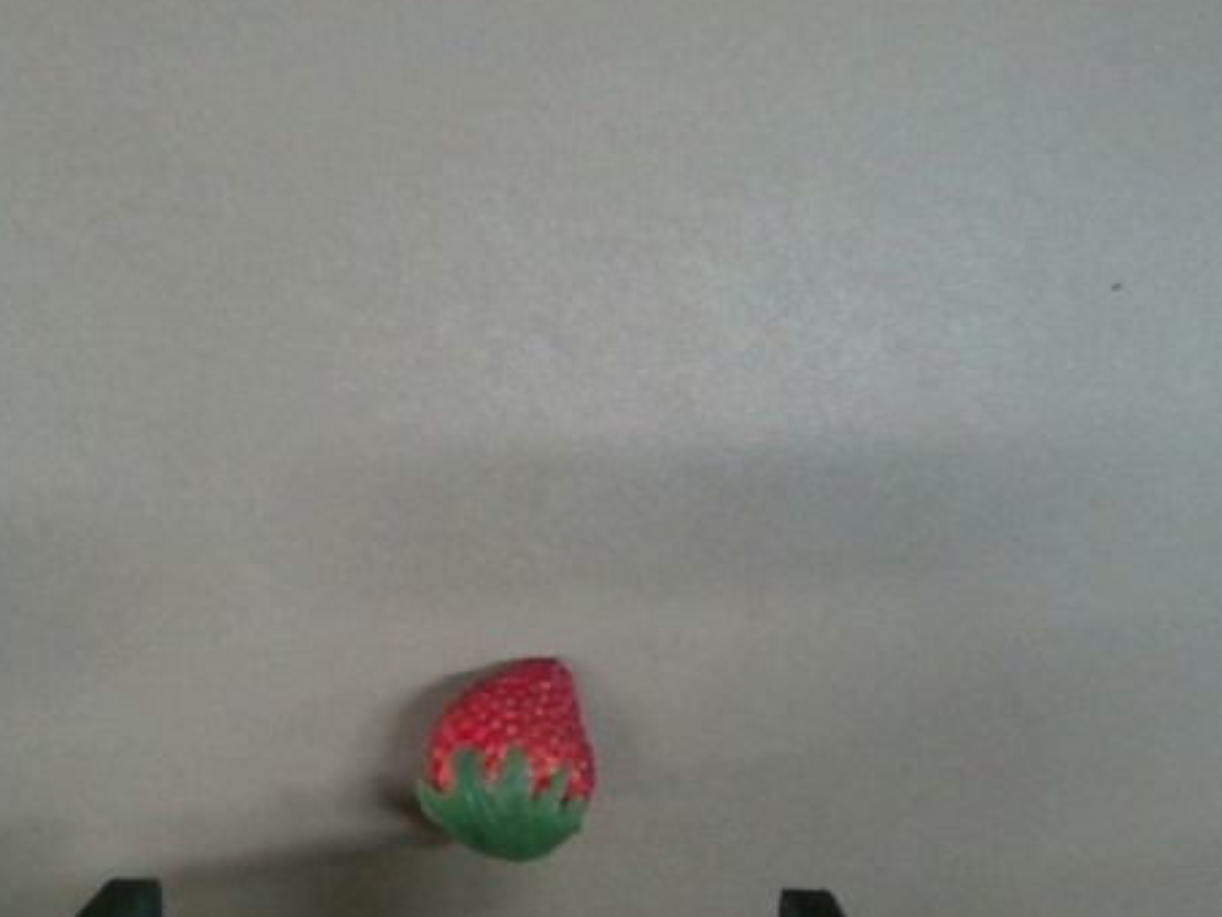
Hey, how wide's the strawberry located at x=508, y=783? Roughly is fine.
approx. 31 mm
